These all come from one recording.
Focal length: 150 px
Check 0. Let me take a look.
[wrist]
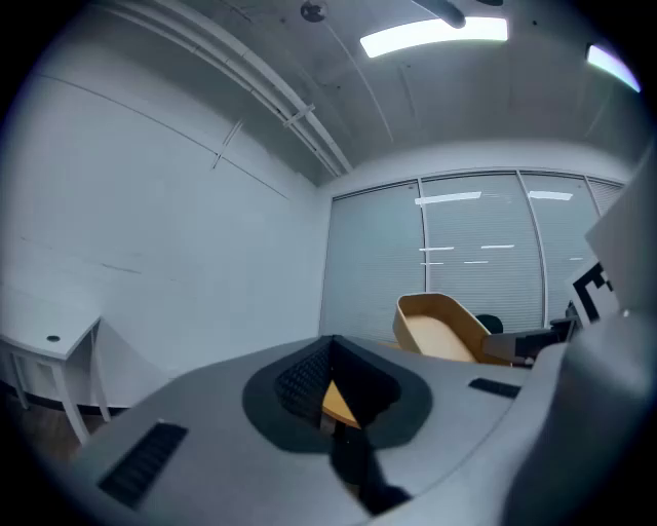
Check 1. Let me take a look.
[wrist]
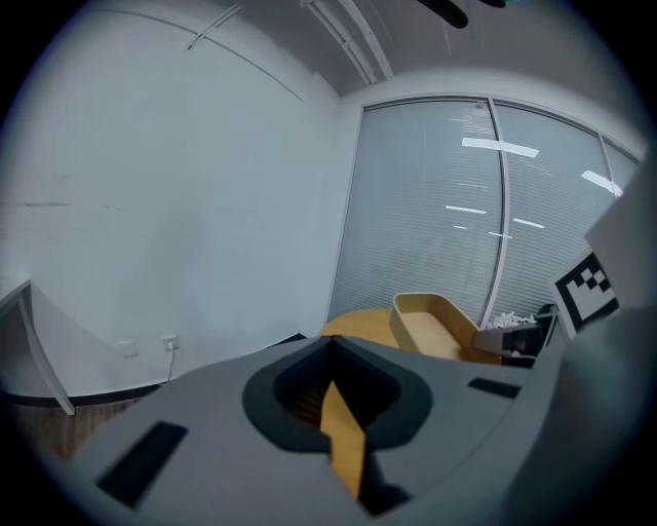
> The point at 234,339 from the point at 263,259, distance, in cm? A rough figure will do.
~56 centimetres
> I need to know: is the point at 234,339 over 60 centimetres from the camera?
yep
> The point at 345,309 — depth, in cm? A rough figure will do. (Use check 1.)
~112 centimetres
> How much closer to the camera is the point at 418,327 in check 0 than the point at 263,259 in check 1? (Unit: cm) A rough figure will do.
70 centimetres
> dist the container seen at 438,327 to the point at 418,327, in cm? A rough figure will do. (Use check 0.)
~4 centimetres
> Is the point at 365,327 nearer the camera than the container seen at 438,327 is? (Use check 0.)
nope
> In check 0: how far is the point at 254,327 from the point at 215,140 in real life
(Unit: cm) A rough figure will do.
~162 centimetres
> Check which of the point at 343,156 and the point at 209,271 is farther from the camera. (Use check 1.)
the point at 343,156
